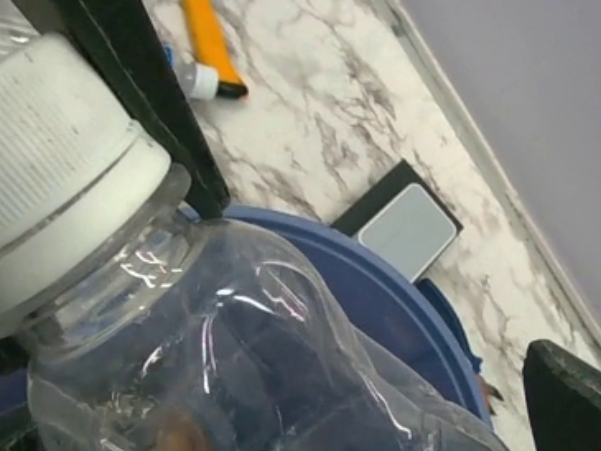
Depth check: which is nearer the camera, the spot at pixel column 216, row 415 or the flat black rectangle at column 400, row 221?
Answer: spot at pixel column 216, row 415
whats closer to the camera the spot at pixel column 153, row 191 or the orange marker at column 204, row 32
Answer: spot at pixel column 153, row 191
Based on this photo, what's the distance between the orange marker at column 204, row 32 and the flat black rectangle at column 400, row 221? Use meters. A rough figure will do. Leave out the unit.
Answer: 0.27
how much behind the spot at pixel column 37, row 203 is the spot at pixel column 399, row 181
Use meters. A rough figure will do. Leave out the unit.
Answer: 0.60
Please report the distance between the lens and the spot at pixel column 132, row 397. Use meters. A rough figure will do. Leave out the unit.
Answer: 0.08
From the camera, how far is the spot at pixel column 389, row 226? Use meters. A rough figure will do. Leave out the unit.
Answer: 0.62
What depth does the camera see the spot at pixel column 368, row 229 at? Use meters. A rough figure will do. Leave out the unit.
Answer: 0.61
